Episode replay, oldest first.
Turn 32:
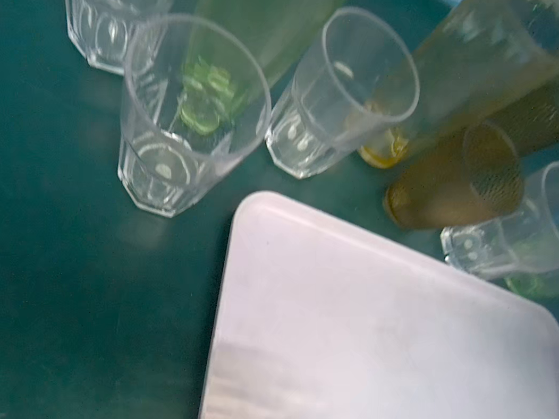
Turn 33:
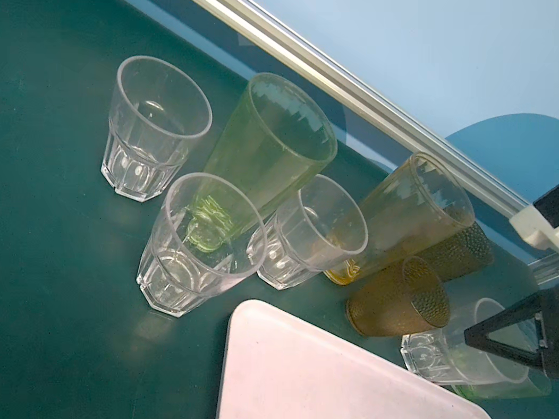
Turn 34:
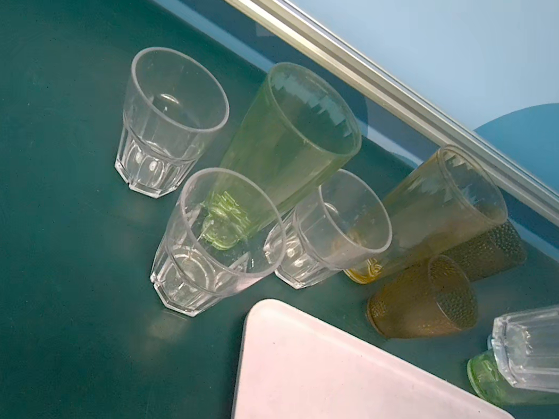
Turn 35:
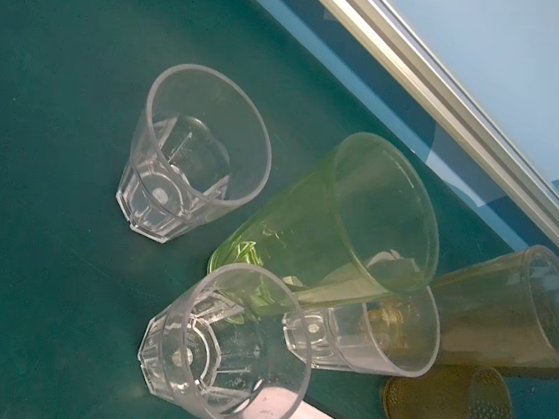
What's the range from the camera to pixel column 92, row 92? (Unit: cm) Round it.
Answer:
Approximately 26 cm.
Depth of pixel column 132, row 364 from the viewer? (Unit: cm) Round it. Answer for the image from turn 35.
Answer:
Approximately 21 cm.
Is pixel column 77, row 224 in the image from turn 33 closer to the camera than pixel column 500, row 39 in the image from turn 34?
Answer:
Yes.
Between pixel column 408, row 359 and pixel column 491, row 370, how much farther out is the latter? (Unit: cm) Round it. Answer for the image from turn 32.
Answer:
Approximately 5 cm.
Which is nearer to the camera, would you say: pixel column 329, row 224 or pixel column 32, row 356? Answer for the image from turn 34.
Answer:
Pixel column 32, row 356.
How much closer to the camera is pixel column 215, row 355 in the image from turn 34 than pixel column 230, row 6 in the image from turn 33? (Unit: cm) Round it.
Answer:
21 cm.
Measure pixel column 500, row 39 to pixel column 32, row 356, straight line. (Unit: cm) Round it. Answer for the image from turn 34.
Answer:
Approximately 63 cm.
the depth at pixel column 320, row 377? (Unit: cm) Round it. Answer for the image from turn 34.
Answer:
Approximately 33 cm.
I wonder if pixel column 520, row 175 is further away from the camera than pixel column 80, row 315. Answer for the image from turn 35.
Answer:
Yes.
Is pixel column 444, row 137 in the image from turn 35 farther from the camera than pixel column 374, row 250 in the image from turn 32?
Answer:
Yes.
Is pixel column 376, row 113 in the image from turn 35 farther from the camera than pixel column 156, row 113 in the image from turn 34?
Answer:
Yes.
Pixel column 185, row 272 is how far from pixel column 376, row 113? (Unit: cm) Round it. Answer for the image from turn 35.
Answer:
Approximately 34 cm.
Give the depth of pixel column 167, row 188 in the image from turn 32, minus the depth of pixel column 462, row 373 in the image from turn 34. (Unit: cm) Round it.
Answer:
-24 cm.
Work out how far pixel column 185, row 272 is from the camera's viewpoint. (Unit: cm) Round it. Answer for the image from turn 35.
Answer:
Approximately 26 cm.
